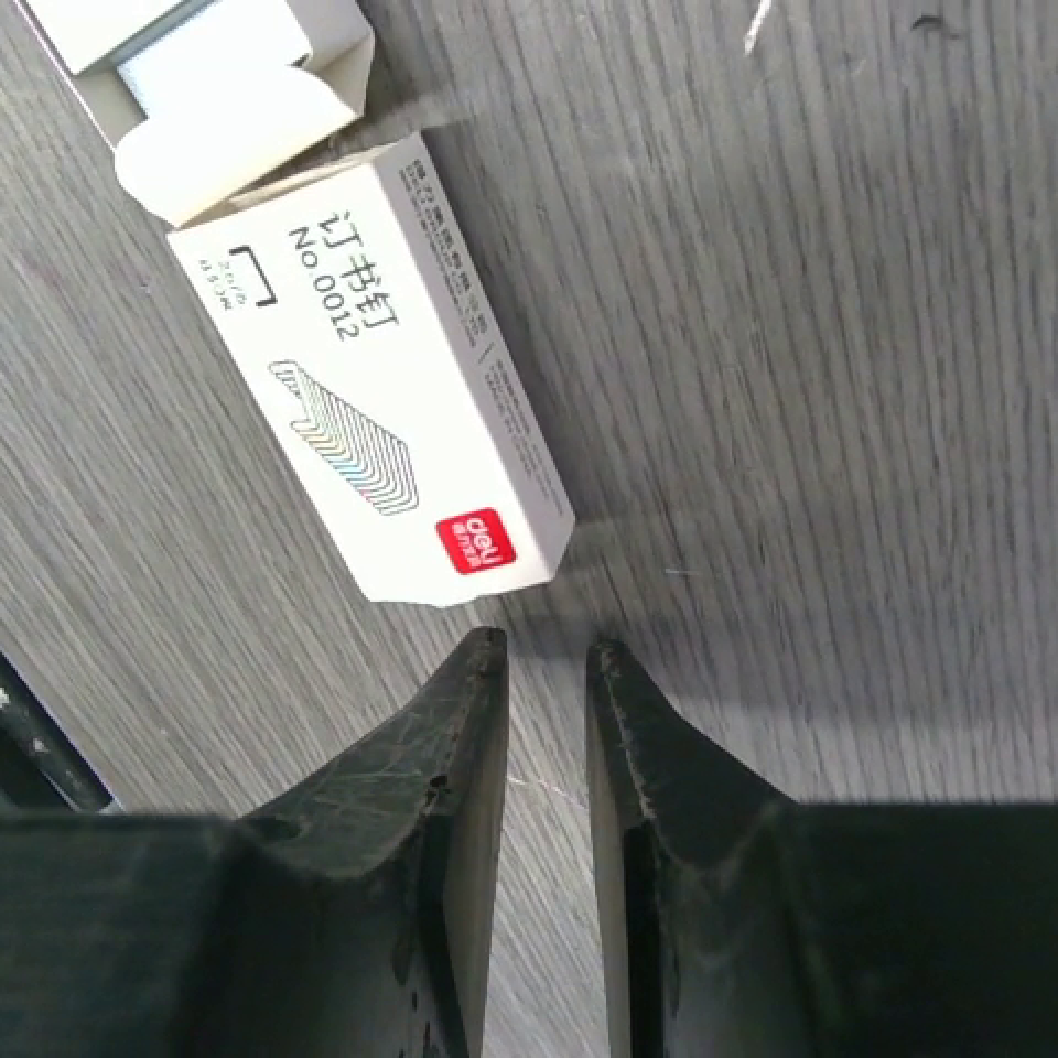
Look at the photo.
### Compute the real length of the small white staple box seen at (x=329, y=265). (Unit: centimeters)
Probably 5.4 centimeters.

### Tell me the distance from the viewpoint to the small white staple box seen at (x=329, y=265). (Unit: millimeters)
Approximately 103 millimeters.

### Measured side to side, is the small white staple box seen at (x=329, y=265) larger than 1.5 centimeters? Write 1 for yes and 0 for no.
1

